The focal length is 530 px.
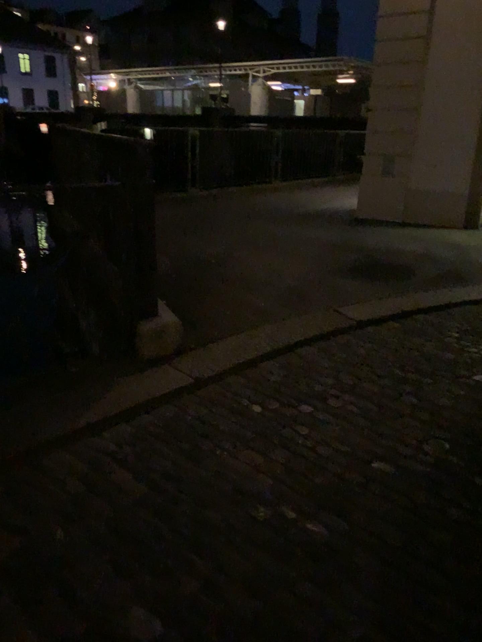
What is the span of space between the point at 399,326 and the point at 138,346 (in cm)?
182

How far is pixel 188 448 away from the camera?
7.69ft

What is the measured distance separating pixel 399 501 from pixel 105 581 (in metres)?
1.07

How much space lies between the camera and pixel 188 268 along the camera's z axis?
4.75 metres

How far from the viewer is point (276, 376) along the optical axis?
9.95ft

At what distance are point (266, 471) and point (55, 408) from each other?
1.09m

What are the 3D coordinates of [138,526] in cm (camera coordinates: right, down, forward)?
(-36, 75, 187)

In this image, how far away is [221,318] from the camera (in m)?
3.73

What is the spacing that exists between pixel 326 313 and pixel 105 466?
2.18m

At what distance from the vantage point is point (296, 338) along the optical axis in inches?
138

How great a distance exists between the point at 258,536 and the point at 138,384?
125 cm

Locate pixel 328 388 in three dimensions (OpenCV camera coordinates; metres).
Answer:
(0.48, 0.41, 2.88)

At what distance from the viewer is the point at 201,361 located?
3133mm

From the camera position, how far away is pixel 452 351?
10.8 feet

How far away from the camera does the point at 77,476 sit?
214 centimetres

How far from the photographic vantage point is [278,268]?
16.0 feet

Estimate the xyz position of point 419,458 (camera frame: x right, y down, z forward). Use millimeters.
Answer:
(756, 612, 2236)
